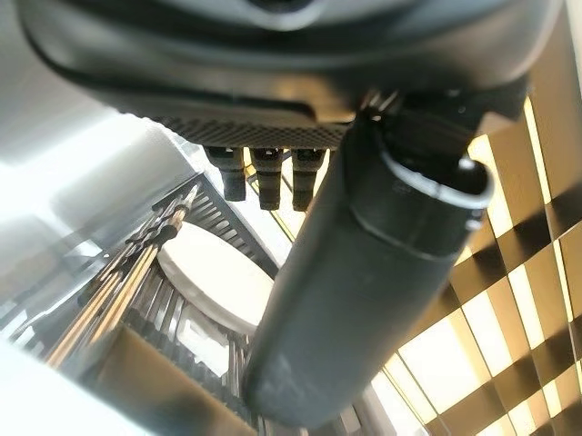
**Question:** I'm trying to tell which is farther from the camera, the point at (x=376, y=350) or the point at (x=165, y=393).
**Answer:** point at (x=165, y=393)

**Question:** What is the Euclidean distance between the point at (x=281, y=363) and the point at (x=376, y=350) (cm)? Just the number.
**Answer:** 2.5

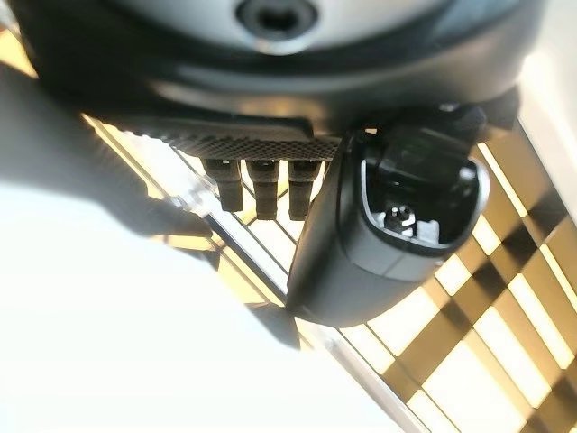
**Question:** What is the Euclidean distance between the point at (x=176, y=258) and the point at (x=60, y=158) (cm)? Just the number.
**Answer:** 4.0

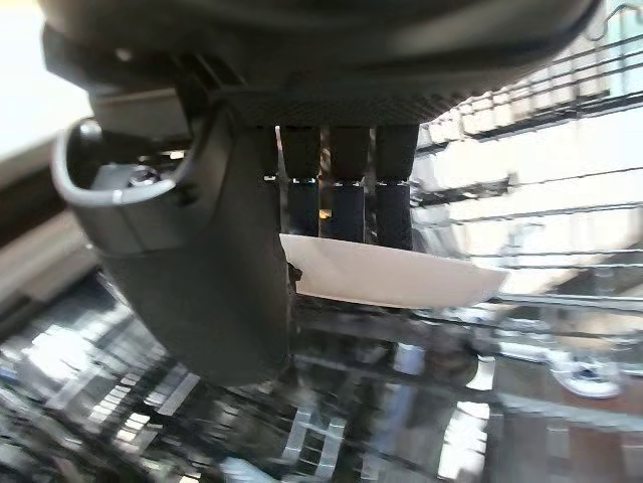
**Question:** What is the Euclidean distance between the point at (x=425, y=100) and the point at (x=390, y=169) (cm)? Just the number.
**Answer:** 5.0

